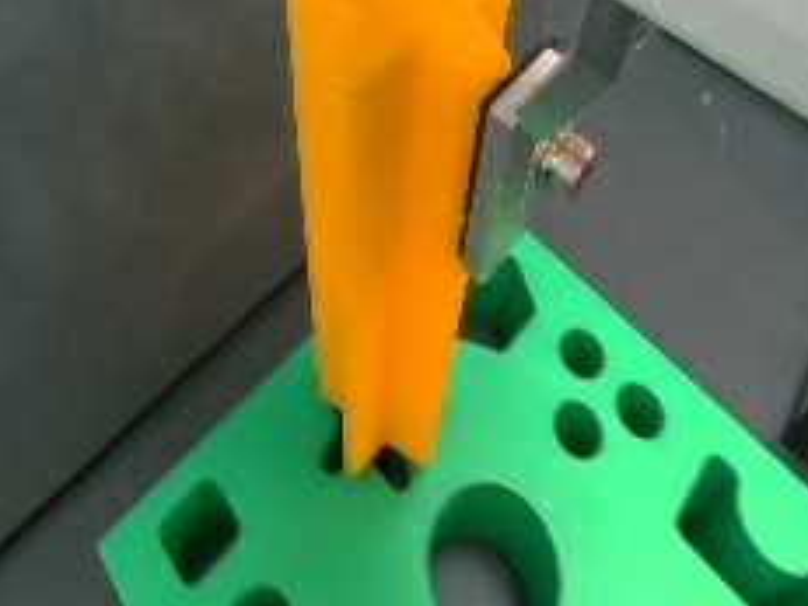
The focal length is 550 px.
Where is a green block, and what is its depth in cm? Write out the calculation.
Pixel: (662, 562)
Edge pixels: (166, 479), (795, 479)
Apparent span = 795 - 166 = 629 px
Real span ≈ 27.2 cm
Depth = focal length × real span / apparent span = 550 × 27.2 / 629 = 23.8 cm
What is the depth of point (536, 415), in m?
0.249
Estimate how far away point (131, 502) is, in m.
0.275
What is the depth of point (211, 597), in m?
0.208
